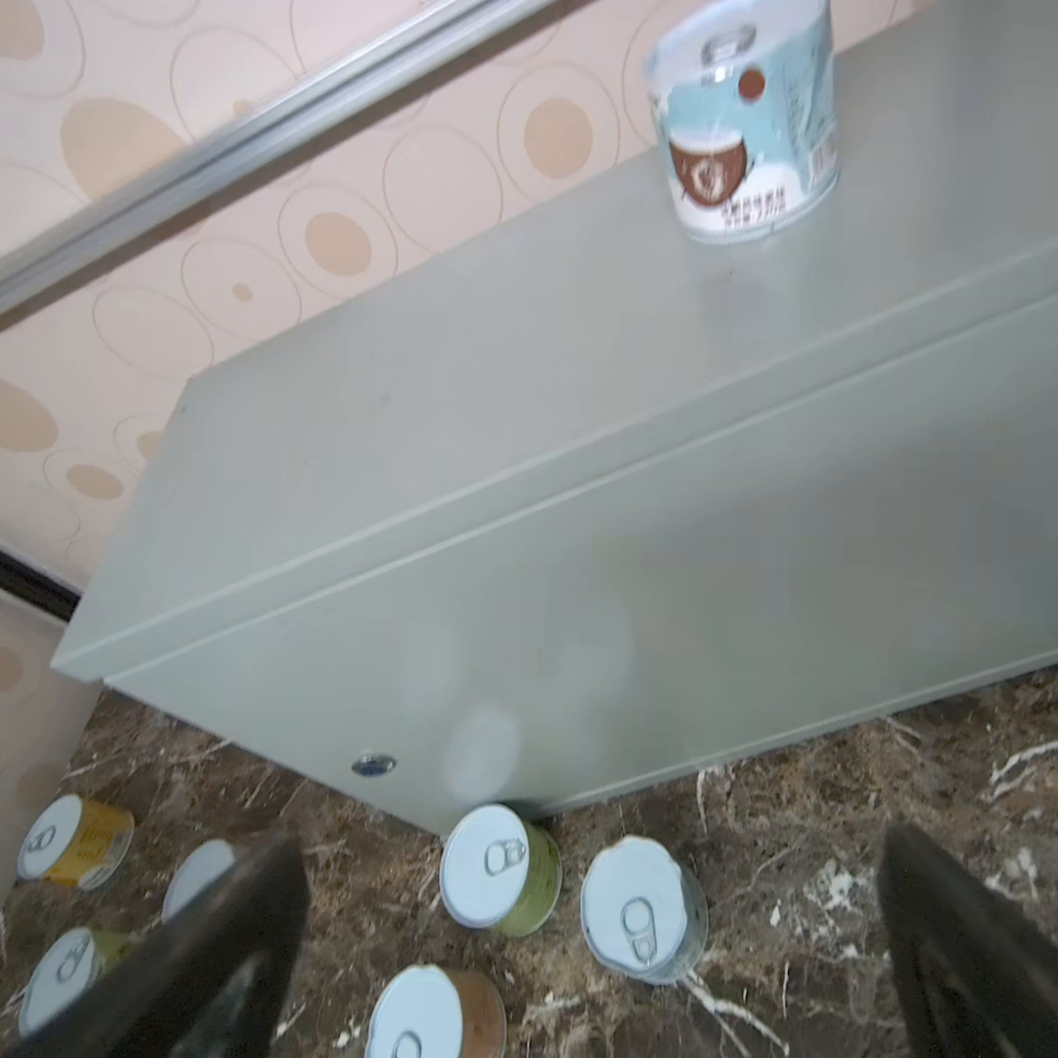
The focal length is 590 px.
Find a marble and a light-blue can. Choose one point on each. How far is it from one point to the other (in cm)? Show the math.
Marble: pixel (1006, 765), depth ~ 40.9 cm
Light-blue can: pixel (741, 68), depth ~ 21.0 cm
Gap in the image plane ~ 38.7 cm
Depth gap = 40.9 - 21.0 = 19.9 cm
Distance = sqrt(gap in the image plane**2 + depth gap**2) = sqrt(38.7**2 + 19.9**2) = 43.5 cm
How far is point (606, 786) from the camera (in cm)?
48.0
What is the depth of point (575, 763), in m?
0.436
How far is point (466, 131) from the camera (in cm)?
49.5
